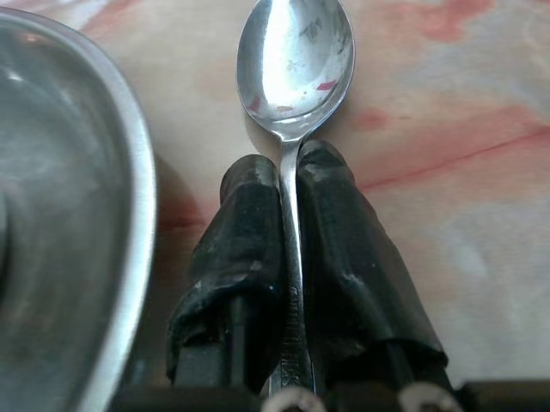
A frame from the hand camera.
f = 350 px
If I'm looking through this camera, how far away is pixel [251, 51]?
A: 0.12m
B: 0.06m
A

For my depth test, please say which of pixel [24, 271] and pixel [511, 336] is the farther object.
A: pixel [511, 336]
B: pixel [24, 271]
B

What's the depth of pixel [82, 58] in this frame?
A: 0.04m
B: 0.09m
B

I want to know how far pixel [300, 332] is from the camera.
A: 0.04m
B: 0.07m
B

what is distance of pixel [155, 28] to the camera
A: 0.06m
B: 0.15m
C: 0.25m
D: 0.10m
B

